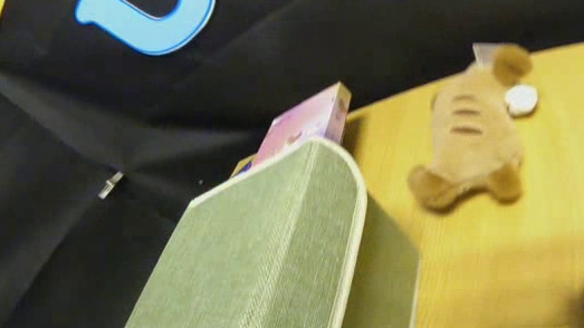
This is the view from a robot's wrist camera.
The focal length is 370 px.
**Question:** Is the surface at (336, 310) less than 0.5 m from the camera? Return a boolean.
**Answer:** True

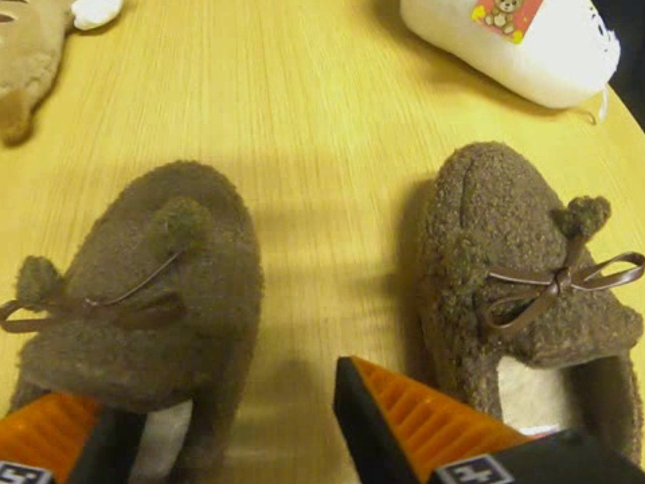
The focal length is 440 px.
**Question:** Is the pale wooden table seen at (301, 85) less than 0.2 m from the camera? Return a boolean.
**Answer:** False

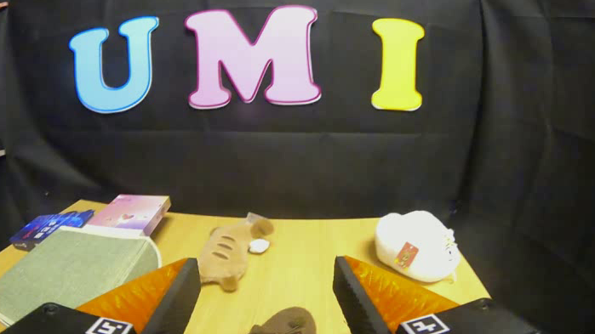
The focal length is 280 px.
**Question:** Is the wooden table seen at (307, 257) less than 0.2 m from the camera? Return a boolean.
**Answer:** False

